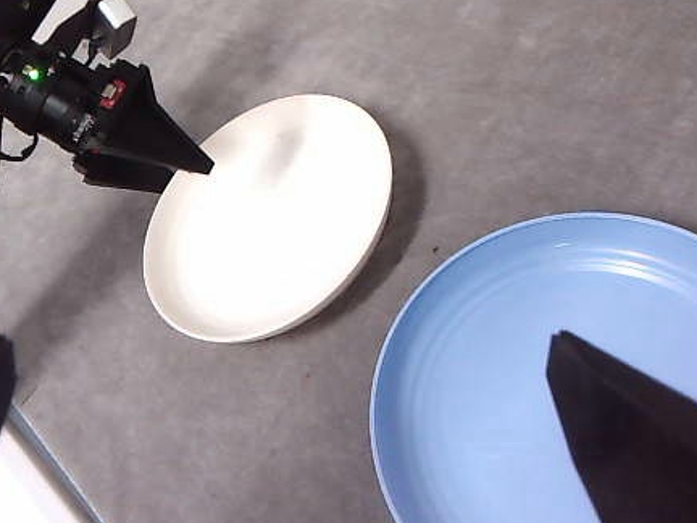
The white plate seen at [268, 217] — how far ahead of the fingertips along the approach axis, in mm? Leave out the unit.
375
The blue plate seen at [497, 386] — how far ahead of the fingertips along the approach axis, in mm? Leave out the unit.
203
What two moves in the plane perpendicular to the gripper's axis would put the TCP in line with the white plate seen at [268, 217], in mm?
9 to the left and 141 down
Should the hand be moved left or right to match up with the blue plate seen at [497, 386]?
right
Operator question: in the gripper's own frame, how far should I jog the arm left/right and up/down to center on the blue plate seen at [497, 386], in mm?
109 to the right and 158 down
